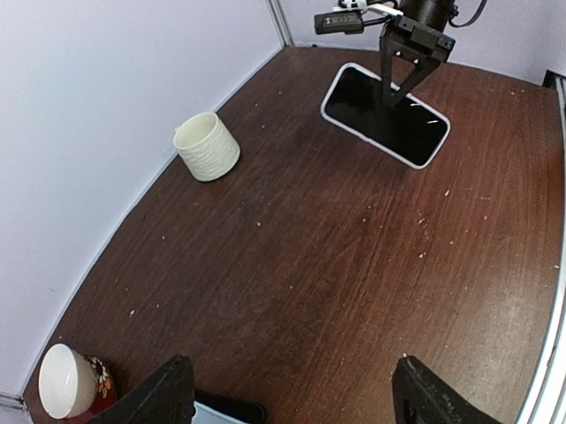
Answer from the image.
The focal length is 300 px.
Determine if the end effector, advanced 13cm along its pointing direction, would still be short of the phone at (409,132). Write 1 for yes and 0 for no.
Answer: 1
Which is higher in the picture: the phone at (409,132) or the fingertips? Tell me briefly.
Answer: In the picture, the phone at (409,132) appears higher than the fingertips.
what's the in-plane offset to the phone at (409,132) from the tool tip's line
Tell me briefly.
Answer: 13.5cm right and 5.1cm up, then it's aligned.
